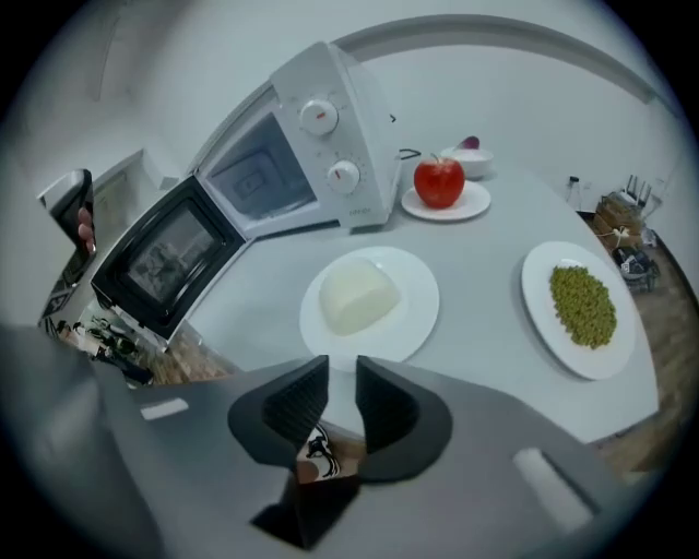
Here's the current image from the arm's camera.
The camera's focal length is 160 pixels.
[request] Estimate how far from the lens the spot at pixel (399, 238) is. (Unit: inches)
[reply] The spot at pixel (399, 238) appears at a camera distance of 9.1in.
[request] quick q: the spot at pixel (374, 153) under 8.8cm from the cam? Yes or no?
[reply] no
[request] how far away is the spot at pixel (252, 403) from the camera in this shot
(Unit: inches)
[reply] The z-distance from the camera to the spot at pixel (252, 403) is 1.9in.
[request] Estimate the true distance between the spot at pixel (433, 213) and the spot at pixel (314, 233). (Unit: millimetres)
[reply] Measured point to point, the spot at pixel (433, 213) and the spot at pixel (314, 233) are 232mm apart.
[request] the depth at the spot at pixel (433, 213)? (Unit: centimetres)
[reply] From where the picture was taken, the spot at pixel (433, 213) is about 22.8cm away.
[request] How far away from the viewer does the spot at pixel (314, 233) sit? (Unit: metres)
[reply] The range from the camera to the spot at pixel (314, 233) is 0.339m.
